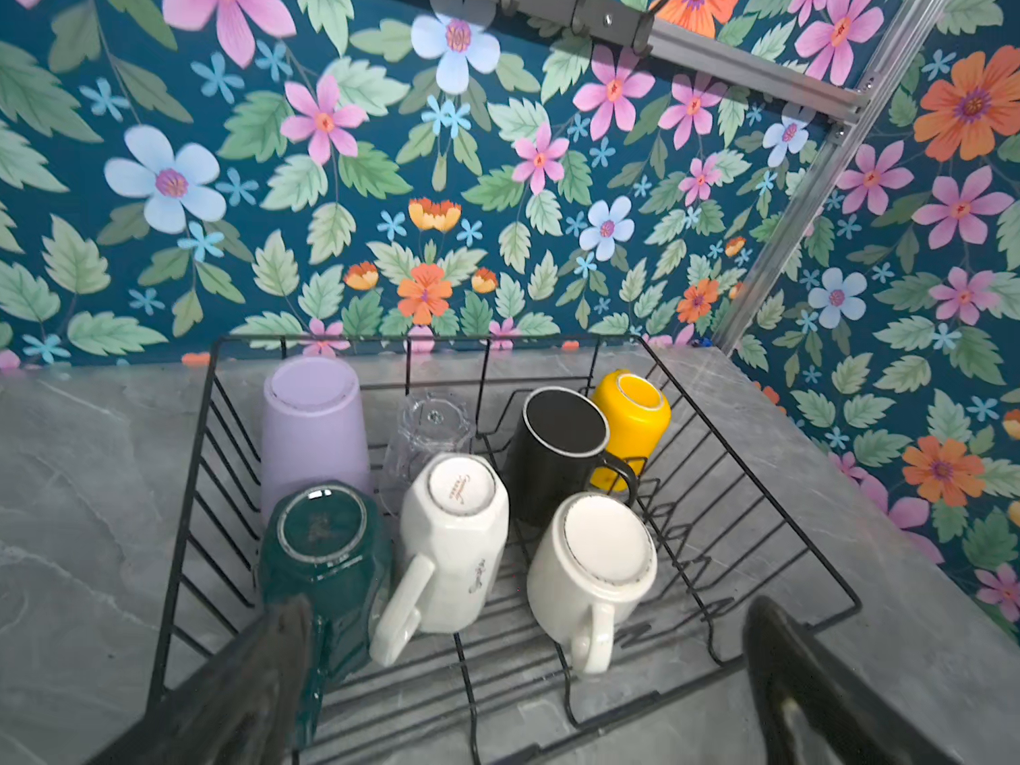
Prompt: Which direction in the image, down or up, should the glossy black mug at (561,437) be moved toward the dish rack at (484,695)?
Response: down

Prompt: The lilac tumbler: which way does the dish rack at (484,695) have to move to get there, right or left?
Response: left

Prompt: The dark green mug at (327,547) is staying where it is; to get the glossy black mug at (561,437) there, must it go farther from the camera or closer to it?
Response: closer

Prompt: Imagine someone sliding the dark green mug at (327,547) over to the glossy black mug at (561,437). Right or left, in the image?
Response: right

